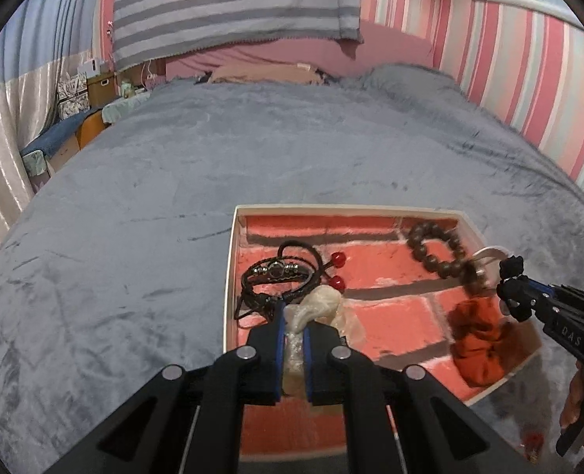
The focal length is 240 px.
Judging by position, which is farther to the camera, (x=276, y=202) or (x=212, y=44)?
(x=212, y=44)

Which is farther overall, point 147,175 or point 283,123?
point 283,123

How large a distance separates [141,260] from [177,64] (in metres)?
1.668

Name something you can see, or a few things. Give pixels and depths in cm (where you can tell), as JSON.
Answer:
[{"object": "orange scrunchie", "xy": [479, 338], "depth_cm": 15.2}, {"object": "brown bead bracelet", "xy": [436, 248]}, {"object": "pink striped wall", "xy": [526, 64]}, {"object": "cream scrunchie", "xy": [318, 303], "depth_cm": 11.6}, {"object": "striped blanket", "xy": [233, 21]}, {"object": "grey bedspread", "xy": [212, 162], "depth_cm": 40.5}]

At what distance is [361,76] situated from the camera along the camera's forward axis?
1298 mm

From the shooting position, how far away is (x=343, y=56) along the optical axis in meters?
1.307

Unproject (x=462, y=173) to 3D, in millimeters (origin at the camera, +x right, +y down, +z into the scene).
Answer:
(442, -169, 498)

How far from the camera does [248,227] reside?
278 mm

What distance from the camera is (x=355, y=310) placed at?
0.215 m

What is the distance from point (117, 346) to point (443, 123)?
3.541 feet

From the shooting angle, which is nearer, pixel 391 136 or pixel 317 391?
pixel 317 391

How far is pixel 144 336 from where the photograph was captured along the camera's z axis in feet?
0.570

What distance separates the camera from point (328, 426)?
0.137 metres

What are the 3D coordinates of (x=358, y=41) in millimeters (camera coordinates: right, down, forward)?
(461, -1372, 1227)

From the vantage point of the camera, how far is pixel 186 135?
1.642 ft

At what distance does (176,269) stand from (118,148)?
0.460m

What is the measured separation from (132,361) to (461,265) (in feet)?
1.206

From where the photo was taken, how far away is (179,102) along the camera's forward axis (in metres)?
0.750
